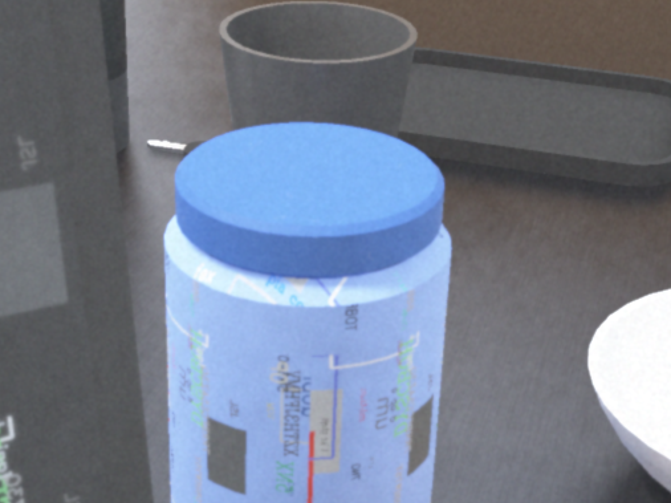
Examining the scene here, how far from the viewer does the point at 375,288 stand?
0.35 meters

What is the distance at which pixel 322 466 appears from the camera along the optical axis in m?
0.37

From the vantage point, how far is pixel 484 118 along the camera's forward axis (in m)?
0.76

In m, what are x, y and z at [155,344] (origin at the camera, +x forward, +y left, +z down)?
(0.540, 0.071, 0.036)

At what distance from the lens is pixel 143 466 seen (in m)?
0.26

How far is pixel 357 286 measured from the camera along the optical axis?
1.143 ft

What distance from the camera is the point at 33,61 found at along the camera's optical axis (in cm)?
22.9

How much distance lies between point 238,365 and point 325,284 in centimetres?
3.3

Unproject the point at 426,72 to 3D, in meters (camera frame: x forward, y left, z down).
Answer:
(0.825, -0.054, -0.107)

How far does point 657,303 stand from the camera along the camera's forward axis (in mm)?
506

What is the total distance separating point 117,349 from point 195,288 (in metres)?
0.11

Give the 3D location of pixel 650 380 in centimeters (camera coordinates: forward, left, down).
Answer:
(49.7, -11.3, 4.6)

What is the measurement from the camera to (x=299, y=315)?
34.6 cm

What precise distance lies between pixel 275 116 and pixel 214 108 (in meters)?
0.22

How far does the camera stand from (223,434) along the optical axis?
0.37 meters
